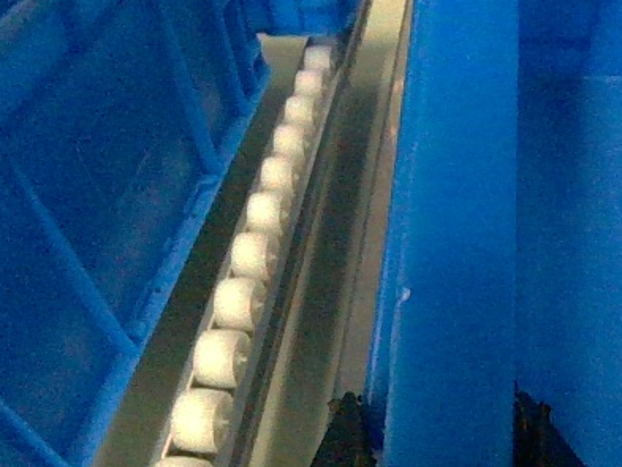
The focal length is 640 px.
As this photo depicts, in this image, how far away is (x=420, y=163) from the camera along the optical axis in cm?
9.4

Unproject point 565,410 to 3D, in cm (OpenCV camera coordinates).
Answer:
(9.1, 6.3, 21.7)

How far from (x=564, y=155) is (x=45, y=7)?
0.706 feet

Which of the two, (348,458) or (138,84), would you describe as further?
(138,84)

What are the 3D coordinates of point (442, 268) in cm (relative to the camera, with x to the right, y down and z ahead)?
(1.8, 0.5, 8.4)

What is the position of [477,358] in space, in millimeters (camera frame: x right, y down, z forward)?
(21, 16, 78)

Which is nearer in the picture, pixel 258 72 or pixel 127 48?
pixel 127 48

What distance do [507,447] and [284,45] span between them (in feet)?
1.80

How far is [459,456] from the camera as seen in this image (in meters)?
0.07

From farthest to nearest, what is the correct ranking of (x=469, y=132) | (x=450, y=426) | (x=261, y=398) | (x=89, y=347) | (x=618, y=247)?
(x=261, y=398) > (x=89, y=347) > (x=618, y=247) > (x=469, y=132) > (x=450, y=426)

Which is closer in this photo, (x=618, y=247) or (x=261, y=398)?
(x=618, y=247)

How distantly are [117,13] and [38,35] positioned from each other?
63mm

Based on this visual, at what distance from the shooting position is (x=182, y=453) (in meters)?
0.32

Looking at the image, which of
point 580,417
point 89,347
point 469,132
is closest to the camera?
point 469,132

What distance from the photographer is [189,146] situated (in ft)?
1.29

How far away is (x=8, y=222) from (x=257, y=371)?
0.15 m

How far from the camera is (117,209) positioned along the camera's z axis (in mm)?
321

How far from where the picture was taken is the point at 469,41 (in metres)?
0.11

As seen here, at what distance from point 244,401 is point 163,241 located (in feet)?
0.34

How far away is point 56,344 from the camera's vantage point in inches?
10.90

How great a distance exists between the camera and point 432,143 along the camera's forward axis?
0.314 ft

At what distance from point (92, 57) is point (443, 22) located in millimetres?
220

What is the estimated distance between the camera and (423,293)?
83 millimetres
